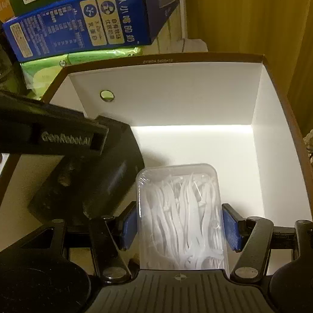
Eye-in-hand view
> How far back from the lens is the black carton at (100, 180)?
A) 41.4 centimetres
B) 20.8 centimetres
B
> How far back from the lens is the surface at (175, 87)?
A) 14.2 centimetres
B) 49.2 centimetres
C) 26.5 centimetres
C
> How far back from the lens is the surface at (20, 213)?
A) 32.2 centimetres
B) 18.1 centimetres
B
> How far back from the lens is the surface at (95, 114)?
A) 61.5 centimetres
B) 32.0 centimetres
B
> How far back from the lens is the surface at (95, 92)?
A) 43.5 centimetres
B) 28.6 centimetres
B
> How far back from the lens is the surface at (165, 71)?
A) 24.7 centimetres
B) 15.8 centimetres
A
